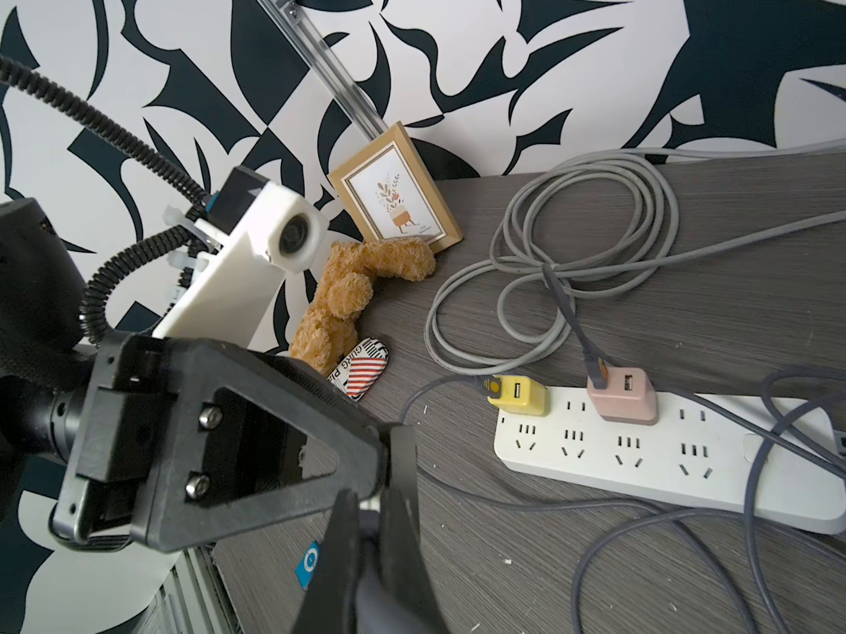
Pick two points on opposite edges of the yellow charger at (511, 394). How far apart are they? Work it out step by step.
True size ≈ 6.0 cm
Edges: (485, 392), (548, 397)
Apparent size = √((548 − 485)² + (397 − 392)²) = 63 px
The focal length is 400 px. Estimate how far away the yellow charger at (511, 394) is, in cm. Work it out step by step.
Depth = focal length × true size ÷ apparent size = 400 × 6.0 ÷ 63 = 38.1 cm
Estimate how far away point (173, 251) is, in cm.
19.8
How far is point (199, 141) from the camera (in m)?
0.602
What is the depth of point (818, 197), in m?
0.356
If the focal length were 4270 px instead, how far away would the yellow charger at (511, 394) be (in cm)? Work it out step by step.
Depth = focal length × true size ÷ apparent size = 4270 × 6.0 ÷ 63 = 406.7 cm
